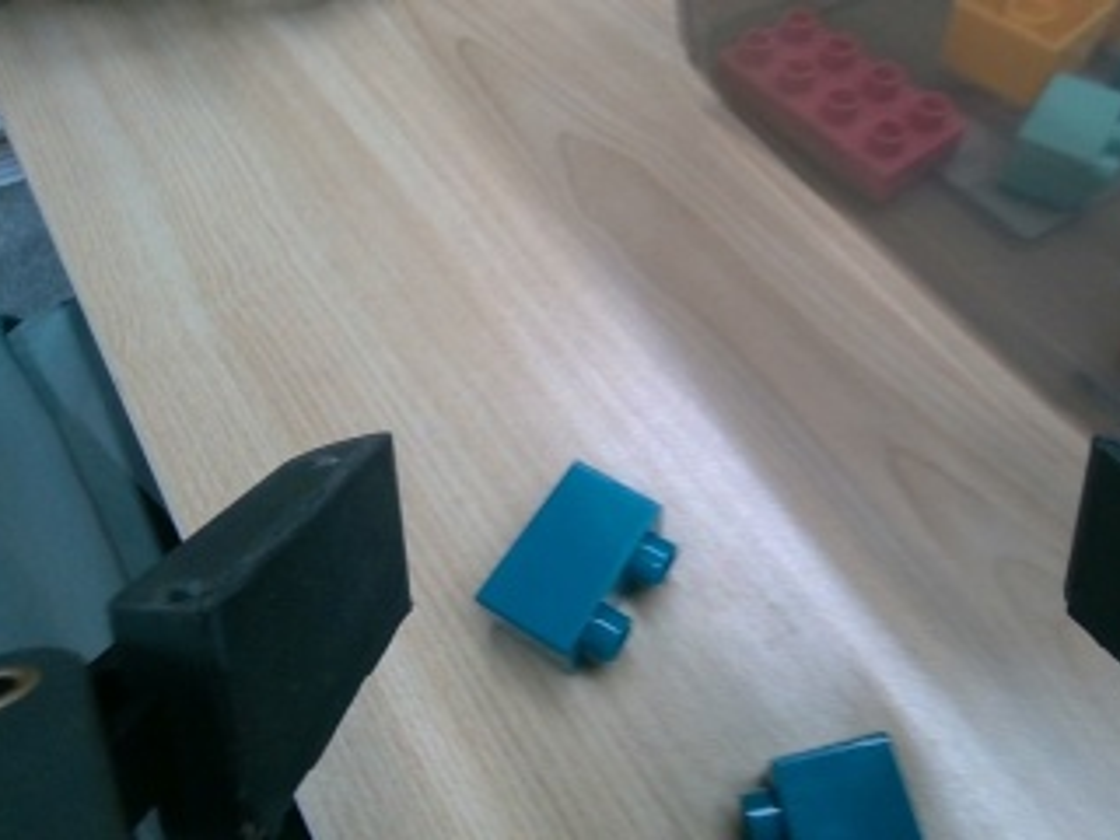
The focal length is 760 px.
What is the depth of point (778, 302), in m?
0.183
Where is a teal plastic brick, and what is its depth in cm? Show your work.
Location: (589, 551)
Edge pixels: (536, 639), (639, 494)
Apparent span = √((639 − 536)² + (639 − 494)²) = 178 px
True span ≈ 3.1 cm
Depth = focal length × true span / apparent span = 760 × 3.1 / 178 = 13.2 cm
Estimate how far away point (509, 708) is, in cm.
13.4
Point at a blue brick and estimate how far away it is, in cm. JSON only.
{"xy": [831, 796], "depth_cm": 11.3}
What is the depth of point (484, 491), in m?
0.157
